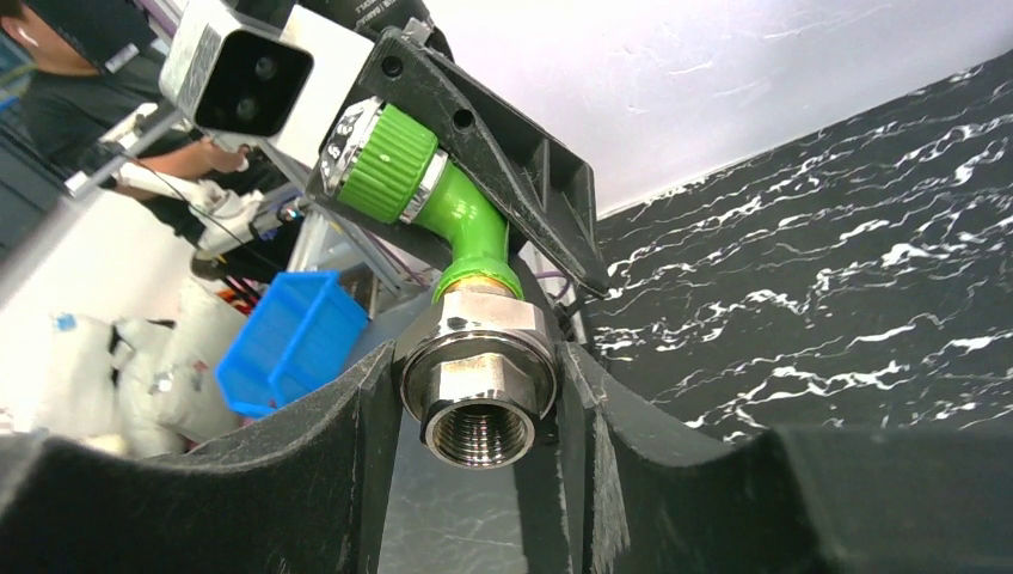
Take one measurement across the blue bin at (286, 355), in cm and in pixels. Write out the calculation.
Real span ≈ 26.0 cm
Opposite edges: (248, 417), (339, 276)
Apparent span = √((339 − 248)² + (417 − 276)²) = 168 px
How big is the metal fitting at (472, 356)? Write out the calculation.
Real span ≈ 4.3 cm
Opposite edges: (456, 290), (500, 466)
Apparent span = √((500 − 456)² + (466 − 290)²) = 181 px
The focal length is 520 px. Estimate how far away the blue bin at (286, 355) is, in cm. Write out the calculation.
Depth = focal length × real span ÷ apparent span = 520 × 26.0 ÷ 168 = 80.5 cm
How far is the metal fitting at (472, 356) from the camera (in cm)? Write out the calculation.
Depth = focal length × real span ÷ apparent span = 520 × 4.3 ÷ 181 = 12.4 cm
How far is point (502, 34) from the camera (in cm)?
67.3
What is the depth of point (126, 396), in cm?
180.2
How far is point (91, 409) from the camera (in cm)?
182.1
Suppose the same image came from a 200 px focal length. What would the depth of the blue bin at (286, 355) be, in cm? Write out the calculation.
Depth = focal length × real span ÷ apparent span = 200 × 26.0 ÷ 168 = 31.0 cm
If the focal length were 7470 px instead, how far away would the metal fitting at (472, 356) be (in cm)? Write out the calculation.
Depth = focal length × real span ÷ apparent span = 7470 × 4.3 ÷ 181 = 177.5 cm
